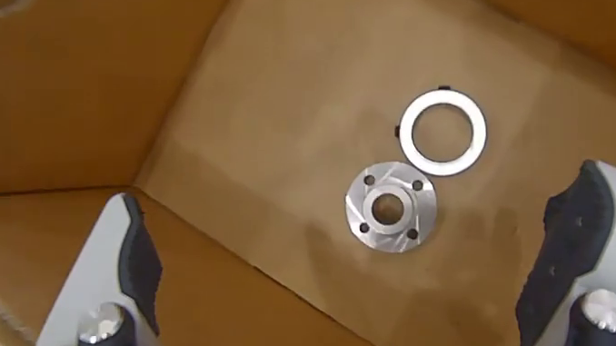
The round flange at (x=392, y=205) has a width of 0.057 metres.
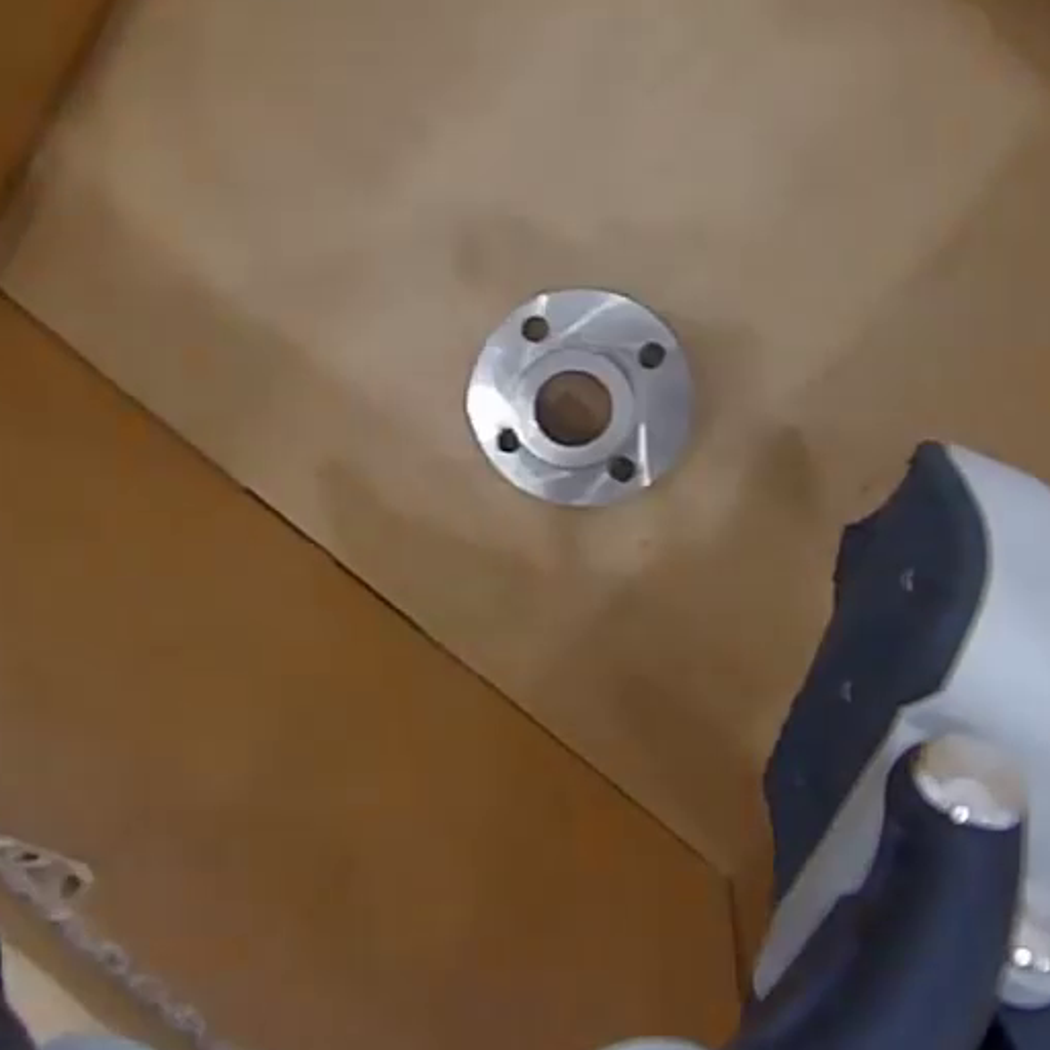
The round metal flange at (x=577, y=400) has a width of 0.057 metres.
